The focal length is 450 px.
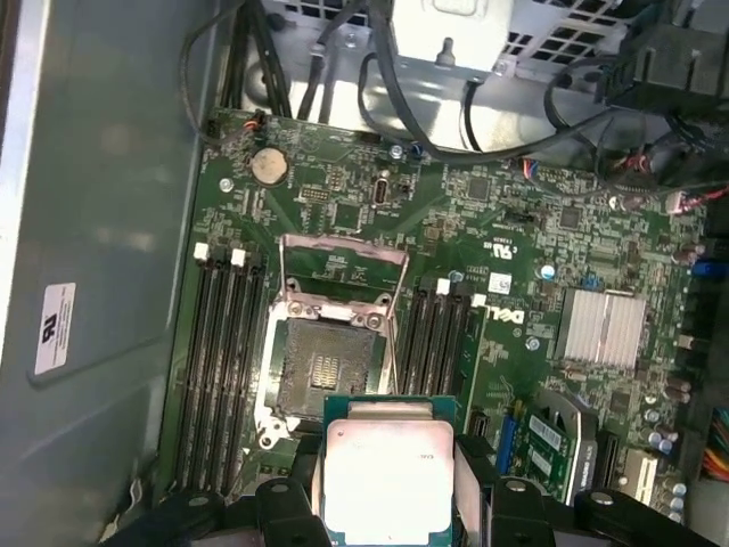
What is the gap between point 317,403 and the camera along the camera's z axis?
26.6cm

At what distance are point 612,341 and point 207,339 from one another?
238mm

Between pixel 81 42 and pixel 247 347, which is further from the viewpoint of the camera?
pixel 247 347

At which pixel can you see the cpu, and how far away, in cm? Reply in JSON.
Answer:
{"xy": [388, 480], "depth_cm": 14.9}

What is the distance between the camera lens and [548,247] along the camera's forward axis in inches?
10.68

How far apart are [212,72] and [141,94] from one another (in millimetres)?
86

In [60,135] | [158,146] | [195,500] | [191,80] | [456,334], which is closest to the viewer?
[195,500]

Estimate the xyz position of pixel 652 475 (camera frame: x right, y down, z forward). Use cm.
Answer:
(17.4, 11.7, 26.7)

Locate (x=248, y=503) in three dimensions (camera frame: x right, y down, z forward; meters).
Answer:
(-0.028, 0.054, 0.108)

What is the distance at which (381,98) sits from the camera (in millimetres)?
278

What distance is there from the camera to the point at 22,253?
12.9cm

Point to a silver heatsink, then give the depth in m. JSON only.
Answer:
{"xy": [597, 324], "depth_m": 0.263}

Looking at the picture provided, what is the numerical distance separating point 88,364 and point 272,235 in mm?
119

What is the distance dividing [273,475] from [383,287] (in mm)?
130

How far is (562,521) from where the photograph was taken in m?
0.10

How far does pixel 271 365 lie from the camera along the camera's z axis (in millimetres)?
266

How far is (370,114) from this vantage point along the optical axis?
0.28 meters

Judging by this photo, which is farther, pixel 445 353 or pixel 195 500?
pixel 445 353

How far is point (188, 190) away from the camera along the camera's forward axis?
255 millimetres

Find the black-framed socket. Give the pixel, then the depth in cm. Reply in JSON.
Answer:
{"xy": [325, 370], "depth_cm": 26.6}
